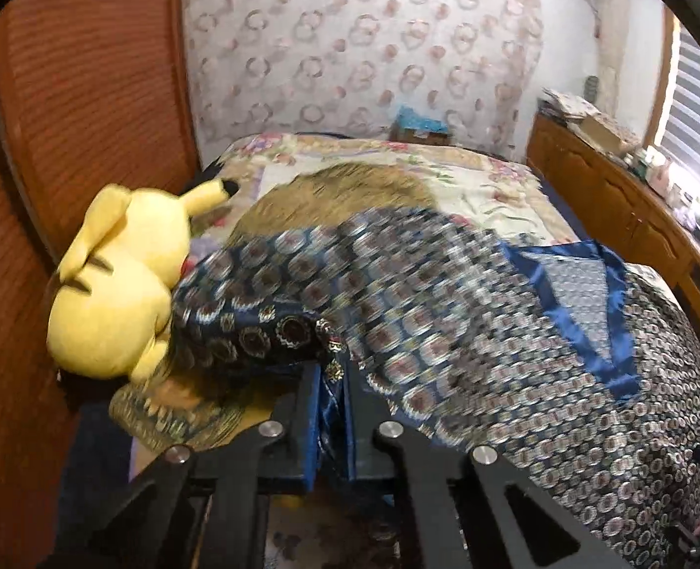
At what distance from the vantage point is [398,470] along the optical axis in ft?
0.20

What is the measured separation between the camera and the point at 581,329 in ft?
0.78

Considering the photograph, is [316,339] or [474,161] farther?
[474,161]

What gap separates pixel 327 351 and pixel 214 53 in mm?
2029

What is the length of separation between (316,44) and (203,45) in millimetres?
702

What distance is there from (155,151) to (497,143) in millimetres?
2077

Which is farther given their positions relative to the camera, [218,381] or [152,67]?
[152,67]

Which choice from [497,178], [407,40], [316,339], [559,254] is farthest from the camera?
[407,40]

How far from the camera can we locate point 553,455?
15.7 cm

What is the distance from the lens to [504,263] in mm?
271

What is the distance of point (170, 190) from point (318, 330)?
939 millimetres

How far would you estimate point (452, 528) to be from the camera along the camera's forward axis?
0.136 ft

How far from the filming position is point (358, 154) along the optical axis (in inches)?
44.09

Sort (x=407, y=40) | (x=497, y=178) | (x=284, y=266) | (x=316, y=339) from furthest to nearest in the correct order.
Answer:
1. (x=407, y=40)
2. (x=497, y=178)
3. (x=284, y=266)
4. (x=316, y=339)

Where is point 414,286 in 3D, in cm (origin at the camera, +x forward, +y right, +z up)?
(16.9, 3.7, -0.1)

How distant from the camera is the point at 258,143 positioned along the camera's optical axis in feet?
3.52

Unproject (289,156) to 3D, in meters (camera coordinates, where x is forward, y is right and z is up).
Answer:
(1.040, -0.220, 0.475)

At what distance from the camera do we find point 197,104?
1528 millimetres

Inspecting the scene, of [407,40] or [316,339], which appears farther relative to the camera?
[407,40]

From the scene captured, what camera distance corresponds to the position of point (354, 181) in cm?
25.6

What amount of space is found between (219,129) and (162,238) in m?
1.63

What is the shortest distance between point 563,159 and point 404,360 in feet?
6.88

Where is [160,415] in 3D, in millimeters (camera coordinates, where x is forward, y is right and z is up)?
(115, -90, -63)
